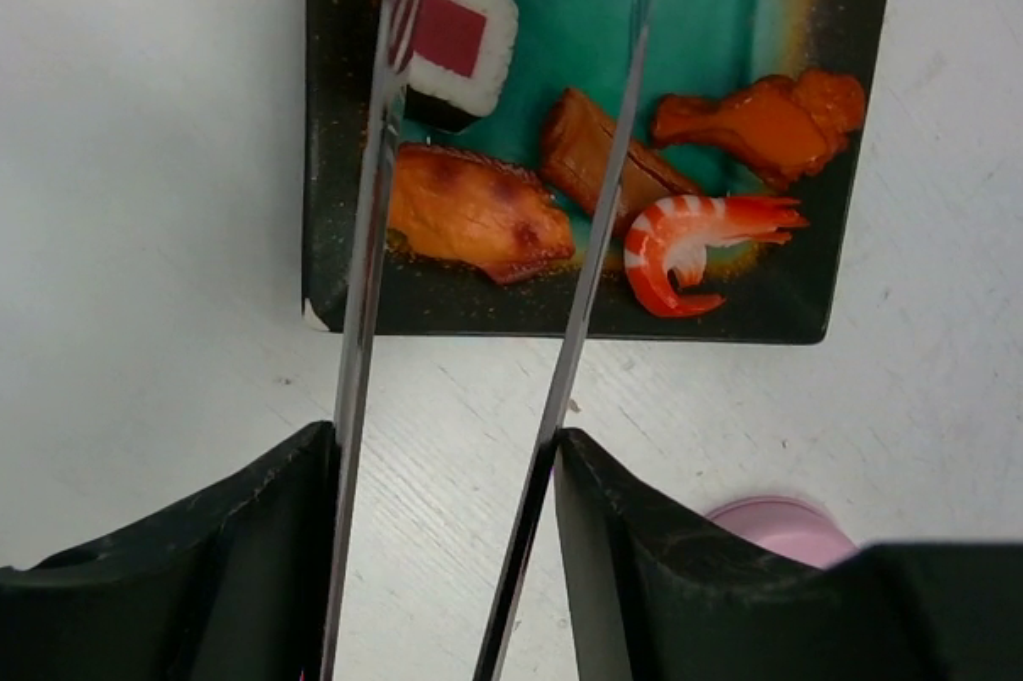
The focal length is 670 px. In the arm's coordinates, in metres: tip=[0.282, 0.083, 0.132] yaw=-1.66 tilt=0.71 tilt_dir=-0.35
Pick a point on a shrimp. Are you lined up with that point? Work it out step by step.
Shrimp: at (671, 236)
Spot straight below the gripper: (393, 348)
Gap right in the image ≈ 0.096 m
Gap up in the image ≈ 0.044 m
Image right, in the arm's axes = (cos(yaw), sin(yaw)) = (cos(-1.66), sin(-1.66)) = (-0.089, -0.996)
Image up, in the arm's axes = (-sin(yaw), cos(yaw)) = (0.996, -0.089)
Move = gap right × image right + gap up × image up = 0.096 × (-0.089, -0.996) + 0.044 × (0.996, -0.089) = (0.035, -0.100) m
Goal = tip + move = (0.282, 0.083) + (0.035, -0.100) = (0.317, -0.017) m
Length of the move = √(0.035² + (-0.100)²) = 0.106 m
Lined up (within 0.02 m)? 0.106 ≥ 0.02, so no
